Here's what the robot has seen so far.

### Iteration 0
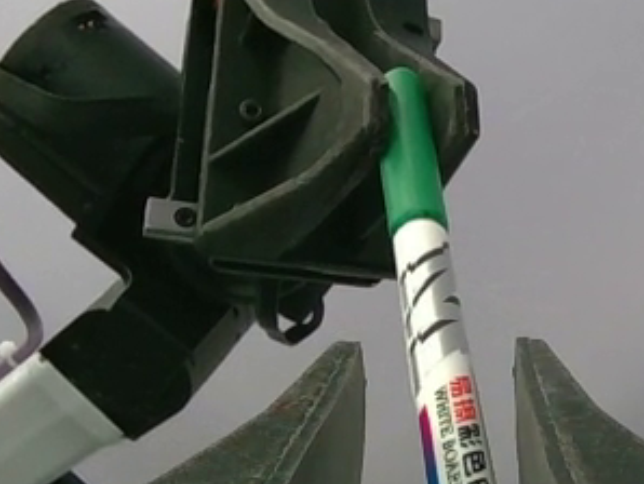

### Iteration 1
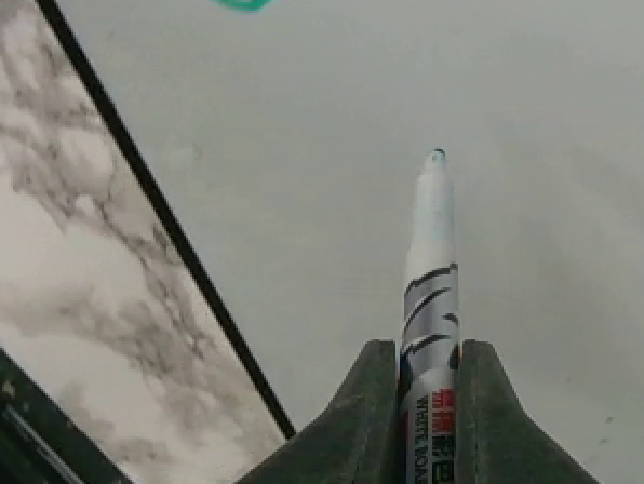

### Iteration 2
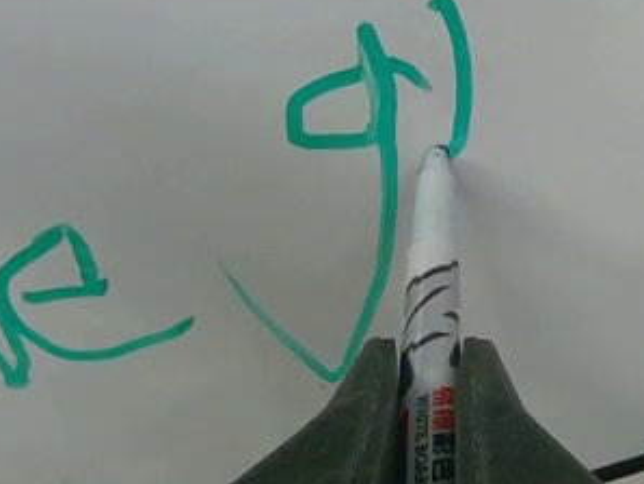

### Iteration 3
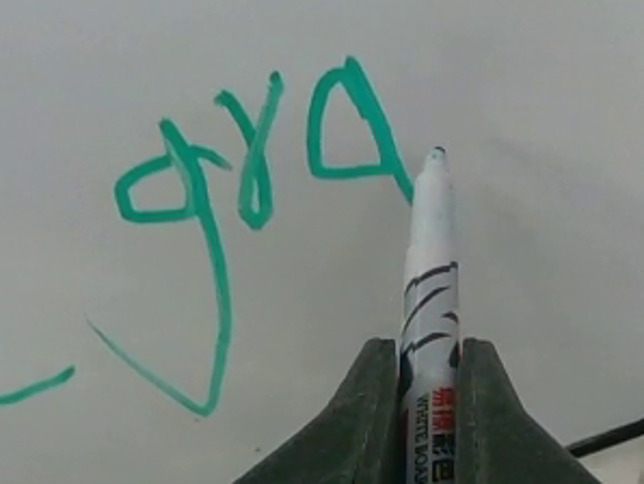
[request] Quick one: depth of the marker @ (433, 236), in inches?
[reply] 6.2
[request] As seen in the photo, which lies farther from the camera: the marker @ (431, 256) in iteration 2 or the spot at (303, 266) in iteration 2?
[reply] spot at (303, 266) in iteration 2
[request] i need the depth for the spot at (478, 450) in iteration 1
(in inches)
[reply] 3.7
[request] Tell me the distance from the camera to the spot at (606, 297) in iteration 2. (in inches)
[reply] 7.8
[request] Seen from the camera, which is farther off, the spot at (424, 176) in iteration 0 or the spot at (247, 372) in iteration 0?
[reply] spot at (247, 372) in iteration 0
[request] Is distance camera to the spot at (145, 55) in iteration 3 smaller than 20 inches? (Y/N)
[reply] Y
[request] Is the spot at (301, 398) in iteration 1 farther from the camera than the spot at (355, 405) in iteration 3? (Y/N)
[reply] Y
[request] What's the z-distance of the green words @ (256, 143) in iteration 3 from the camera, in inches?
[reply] 8.0
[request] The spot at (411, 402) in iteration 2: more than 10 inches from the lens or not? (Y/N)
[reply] N
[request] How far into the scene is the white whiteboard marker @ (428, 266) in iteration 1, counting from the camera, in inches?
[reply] 6.0
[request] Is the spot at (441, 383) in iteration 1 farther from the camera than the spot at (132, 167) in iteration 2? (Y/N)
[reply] N
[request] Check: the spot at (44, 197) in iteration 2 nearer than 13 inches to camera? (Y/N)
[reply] Y
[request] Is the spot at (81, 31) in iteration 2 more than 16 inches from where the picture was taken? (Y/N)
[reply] N
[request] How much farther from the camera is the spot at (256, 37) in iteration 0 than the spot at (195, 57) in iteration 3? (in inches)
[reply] 1.9
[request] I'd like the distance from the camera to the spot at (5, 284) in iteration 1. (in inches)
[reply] 19.0
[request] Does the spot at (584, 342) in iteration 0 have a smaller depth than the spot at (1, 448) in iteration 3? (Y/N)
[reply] N
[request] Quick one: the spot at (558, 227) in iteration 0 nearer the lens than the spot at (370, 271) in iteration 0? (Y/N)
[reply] N
